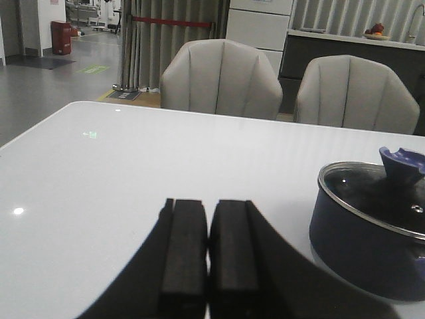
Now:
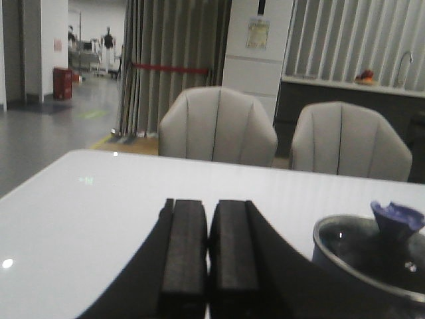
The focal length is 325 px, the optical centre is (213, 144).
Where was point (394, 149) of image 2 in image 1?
[401, 102]
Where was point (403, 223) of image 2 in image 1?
[413, 167]
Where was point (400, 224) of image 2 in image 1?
[410, 168]
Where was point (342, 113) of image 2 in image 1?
[350, 67]
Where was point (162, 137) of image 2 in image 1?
[164, 89]
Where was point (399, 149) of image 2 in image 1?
[407, 103]
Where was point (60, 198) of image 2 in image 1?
[62, 146]
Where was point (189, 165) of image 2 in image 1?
[192, 116]
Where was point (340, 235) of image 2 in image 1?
[345, 180]
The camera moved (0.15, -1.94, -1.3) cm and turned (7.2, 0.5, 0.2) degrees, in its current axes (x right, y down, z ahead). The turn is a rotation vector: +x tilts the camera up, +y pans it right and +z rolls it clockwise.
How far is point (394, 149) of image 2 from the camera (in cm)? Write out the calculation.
In image 1: (401, 102)
Lens distortion: small
Corrected for the turn = (401, 102) rotated by (-7.2, -0.5, -0.2) degrees = (396, 143)
Parallax in y = 143 - 149 = -6 px, too small to triangulate
Depth ≈ 129.6 cm
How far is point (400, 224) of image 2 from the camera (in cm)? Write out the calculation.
In image 1: (410, 168)
Lens distortion: small
Corrected for the turn = (410, 168) rotated by (-7.2, -0.5, -0.2) degrees = (410, 209)
Parallax in y = 209 - 224 = -15 px
Pixels from centre = 209 - 144 = 65 px
Depth = (focal length * move down - pixels from centre * move ahead) / parallax = (325 * (-1.94) - 65 * (-1.3)) / (-15) = (-630.5 - (-84.5)) / (-15) = -546 / (-15) = 36.4 cm
